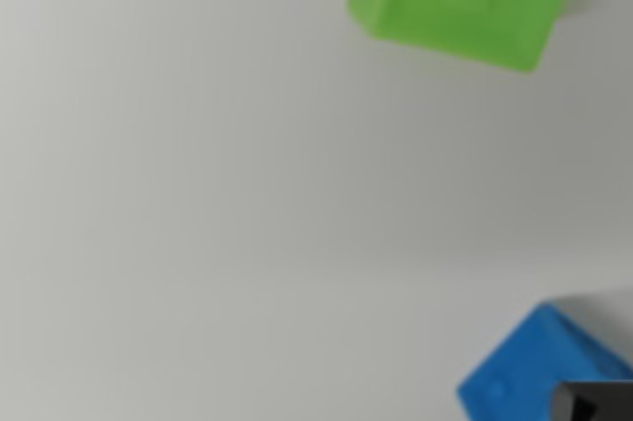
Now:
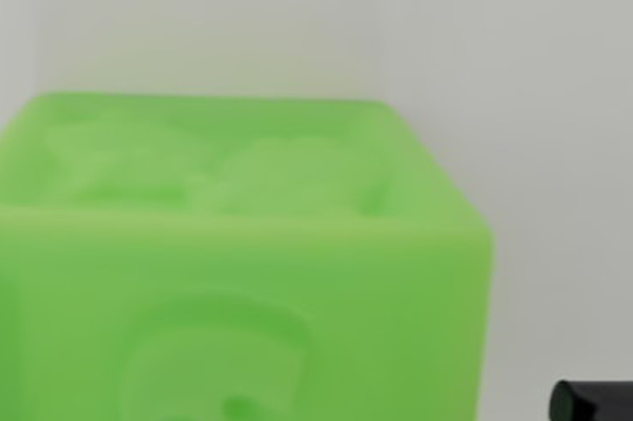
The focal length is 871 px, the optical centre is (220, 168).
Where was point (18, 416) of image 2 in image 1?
out of view
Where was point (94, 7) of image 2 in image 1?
out of view
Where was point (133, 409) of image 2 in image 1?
out of view
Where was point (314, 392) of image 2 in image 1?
out of view
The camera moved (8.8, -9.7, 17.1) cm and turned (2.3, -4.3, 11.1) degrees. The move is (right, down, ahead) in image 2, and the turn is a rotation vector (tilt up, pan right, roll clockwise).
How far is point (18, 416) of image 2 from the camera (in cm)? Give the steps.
Match in image 1: out of view, so can't triangulate
Estimated depth ≈ 8.9 cm
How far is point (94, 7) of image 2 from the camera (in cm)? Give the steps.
Match in image 1: out of view, so can't triangulate
Estimated depth ≈ 12.7 cm
